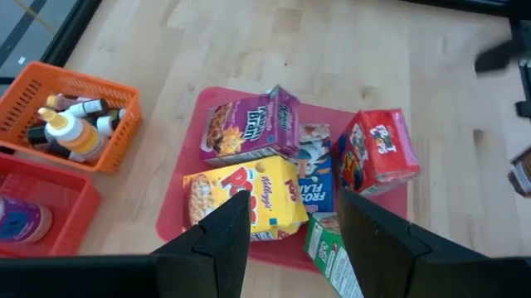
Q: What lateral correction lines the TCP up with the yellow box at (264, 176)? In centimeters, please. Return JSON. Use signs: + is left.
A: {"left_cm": 1.4}
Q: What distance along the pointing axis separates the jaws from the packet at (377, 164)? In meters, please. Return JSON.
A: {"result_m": 0.125}
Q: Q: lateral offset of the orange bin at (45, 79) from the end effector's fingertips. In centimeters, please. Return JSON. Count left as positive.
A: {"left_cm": 31.0}
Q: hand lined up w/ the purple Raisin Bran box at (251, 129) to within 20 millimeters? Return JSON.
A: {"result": false}
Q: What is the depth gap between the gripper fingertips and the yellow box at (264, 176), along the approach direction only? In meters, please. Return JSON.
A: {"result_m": 0.153}
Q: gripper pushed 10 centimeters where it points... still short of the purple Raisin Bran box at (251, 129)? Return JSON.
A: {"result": true}
